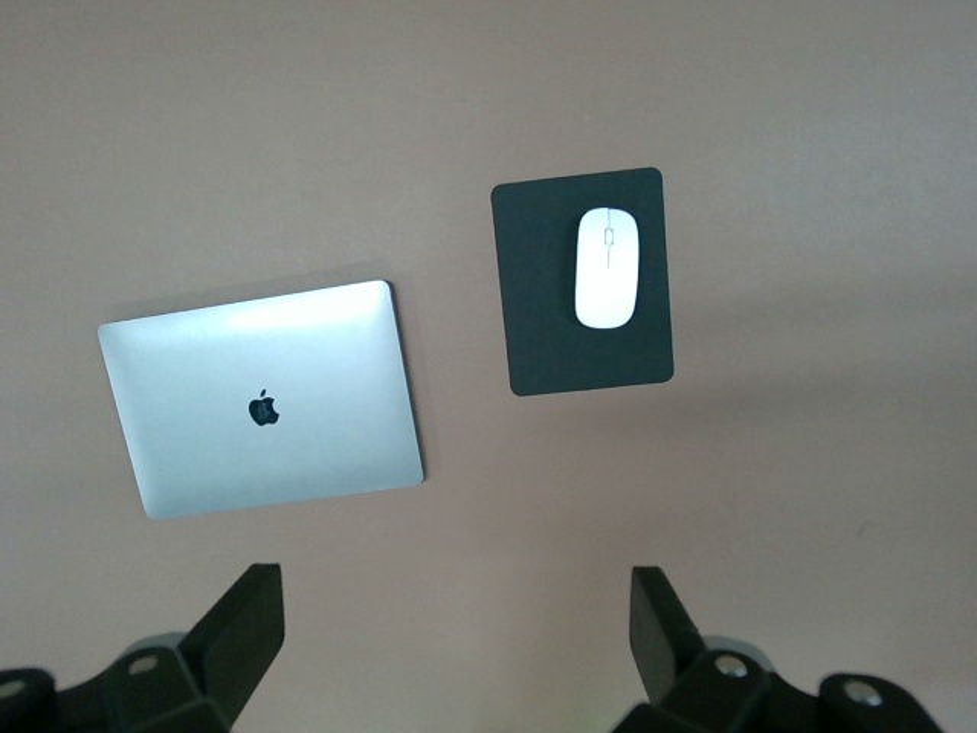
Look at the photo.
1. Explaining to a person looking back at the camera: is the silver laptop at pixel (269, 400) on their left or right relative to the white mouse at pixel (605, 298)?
right
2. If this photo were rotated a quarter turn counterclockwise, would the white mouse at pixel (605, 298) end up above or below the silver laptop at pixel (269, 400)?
above
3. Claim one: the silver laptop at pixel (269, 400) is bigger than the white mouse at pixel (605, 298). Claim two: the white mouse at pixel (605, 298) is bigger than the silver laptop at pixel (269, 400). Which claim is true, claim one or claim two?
claim one
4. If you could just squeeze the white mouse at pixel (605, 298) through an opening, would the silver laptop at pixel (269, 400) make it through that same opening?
no
